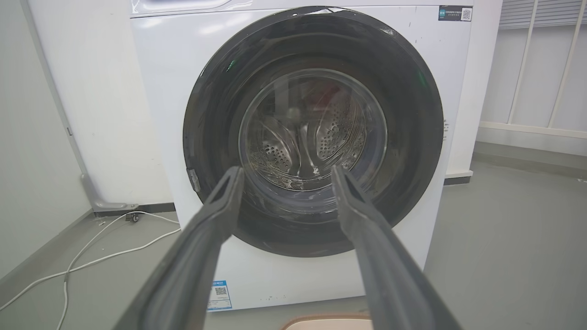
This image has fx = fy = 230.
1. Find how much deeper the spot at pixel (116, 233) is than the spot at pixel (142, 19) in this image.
653 millimetres more distance.
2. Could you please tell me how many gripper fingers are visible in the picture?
Two gripper fingers.
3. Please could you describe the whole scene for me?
A white appliance with a dark, round glass door stands on a grey floor against a pale wall. White cables lie on the floor to the left, and the edge of a pale, rounded object shows at the bottom. Two grey gripper fingers reach in from the lower edge of the view.
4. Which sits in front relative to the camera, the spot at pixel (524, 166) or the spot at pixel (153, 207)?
The spot at pixel (153, 207) is closest.
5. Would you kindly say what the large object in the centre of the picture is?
It is a white front-loading washing machine.
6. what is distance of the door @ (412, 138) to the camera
About 433 millimetres.
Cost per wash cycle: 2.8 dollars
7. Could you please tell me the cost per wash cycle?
2.8 dollars
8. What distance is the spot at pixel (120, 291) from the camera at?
717 millimetres from the camera.
